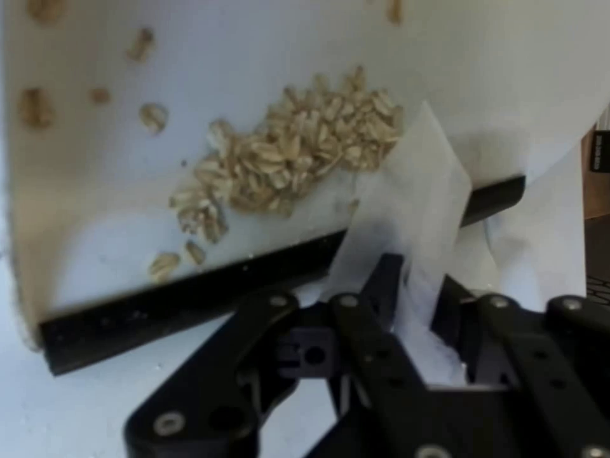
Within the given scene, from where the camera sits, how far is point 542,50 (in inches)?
8.10

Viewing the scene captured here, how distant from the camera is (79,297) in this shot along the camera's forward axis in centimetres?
11.3

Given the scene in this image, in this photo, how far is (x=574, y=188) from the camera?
25.2 centimetres

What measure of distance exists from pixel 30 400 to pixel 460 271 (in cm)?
16.9

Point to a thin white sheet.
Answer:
[421,185]

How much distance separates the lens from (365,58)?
0.15 m

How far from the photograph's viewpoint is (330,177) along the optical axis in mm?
151

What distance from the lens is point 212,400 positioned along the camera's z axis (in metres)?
0.09

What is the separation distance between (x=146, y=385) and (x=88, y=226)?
0.05m

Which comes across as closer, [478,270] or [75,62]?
[75,62]

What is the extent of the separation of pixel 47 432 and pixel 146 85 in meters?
0.09

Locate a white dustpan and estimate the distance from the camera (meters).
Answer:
(208,70), 0.125 meters

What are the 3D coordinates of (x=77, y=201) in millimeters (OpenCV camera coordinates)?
(-54, -7, 112)

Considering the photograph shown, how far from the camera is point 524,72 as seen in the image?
7.98 inches

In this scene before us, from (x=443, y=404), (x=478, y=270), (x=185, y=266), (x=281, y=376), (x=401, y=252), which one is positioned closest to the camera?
(x=443, y=404)

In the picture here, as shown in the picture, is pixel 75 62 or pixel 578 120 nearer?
pixel 75 62

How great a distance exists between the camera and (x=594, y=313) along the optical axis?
0.386 ft

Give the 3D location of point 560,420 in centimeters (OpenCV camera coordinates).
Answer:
(4.2, 3.1, 7.5)

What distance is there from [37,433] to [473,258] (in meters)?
0.18
